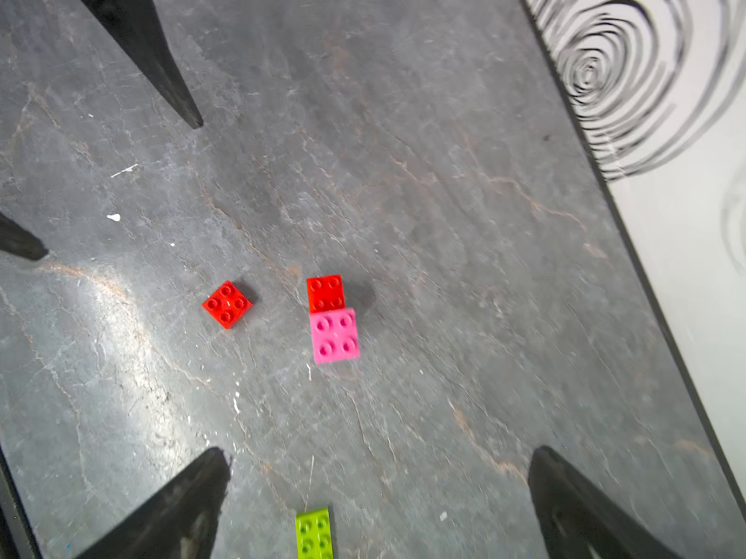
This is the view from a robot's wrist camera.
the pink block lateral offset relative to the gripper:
Left 3.4 centimetres
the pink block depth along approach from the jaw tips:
11.8 centimetres
